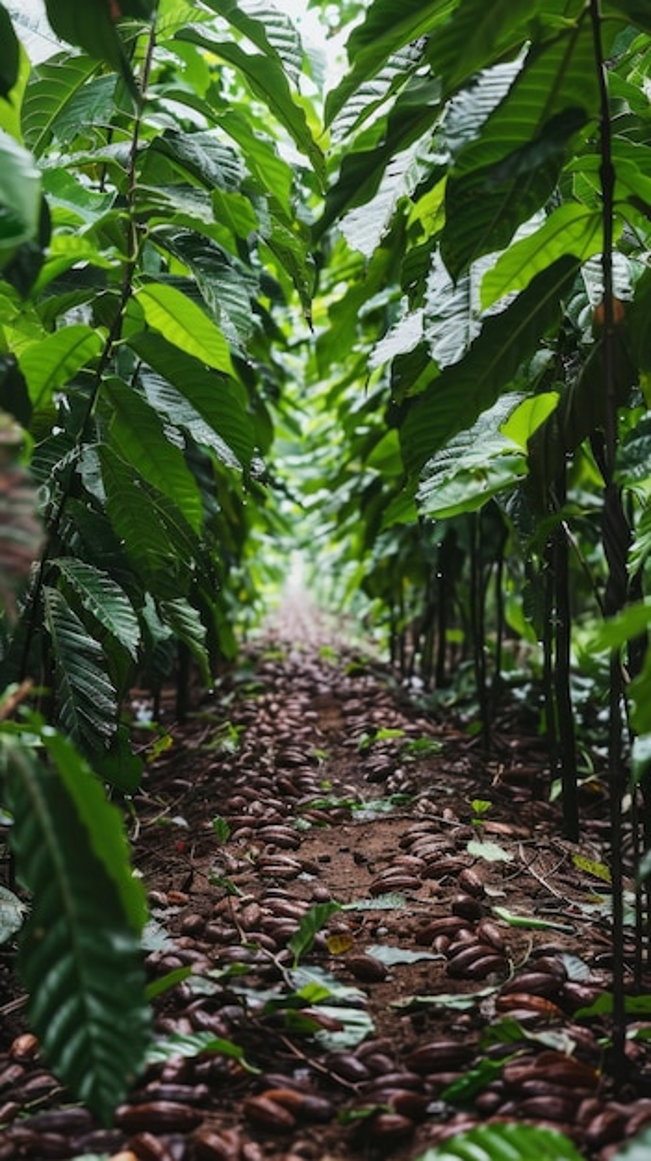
Question: Is the brown seed pod located at (158, 1117) or is the point at (49, 127) the farther one from the camera?
Answer: The point at (49, 127), it's more distant.

Question: what depth is the point at (138, 442) at
Report lengths in centimetres.
Answer: 328 centimeters, roughly.

Question: Please compute the straight-line distance between the brown seed pod located at (158, 1117) and the point at (138, 442). Report lengths in centimetres.
Answer: I'd say 135 centimeters.

Question: What's the depth to the point at (531, 306)? Report lengths in centimetres.
Answer: 292 centimeters from the camera.

Question: Calculate the distance from the point at (49, 127) to the point at (616, 4). Report lengths in centimetres.
Answer: Around 141 centimeters, point to point.

Question: How much distance separates the camera from the point at (616, 4)? Report lengths in centimetres.
Answer: About 271 centimeters.

